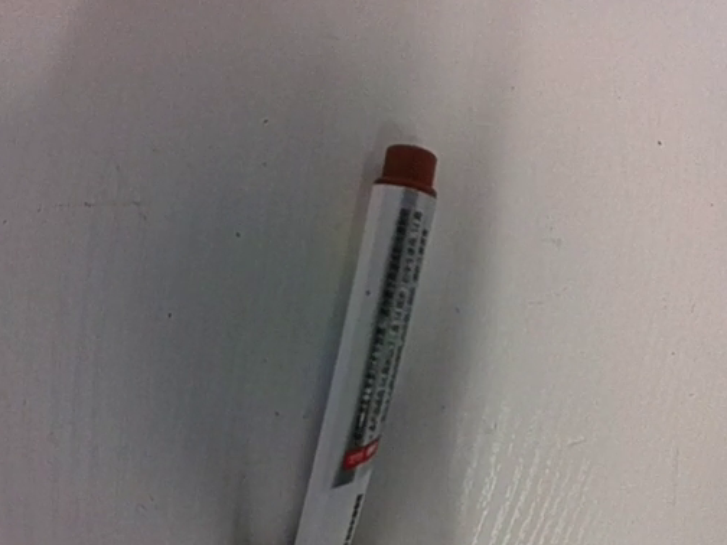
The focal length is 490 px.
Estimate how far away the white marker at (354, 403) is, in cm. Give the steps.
Actual span ~ 1.0 cm
Edges: (327, 397), (386, 410)
Span in pixels = sqrt((386 - 327)**2 + (410 - 397)**2) = 60 px
Depth = focal length * actual span / span in pixels = 490 * 1.0 / 60 = 8.2 cm
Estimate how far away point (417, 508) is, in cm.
9.4
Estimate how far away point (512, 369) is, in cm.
9.1
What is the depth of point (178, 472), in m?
0.091
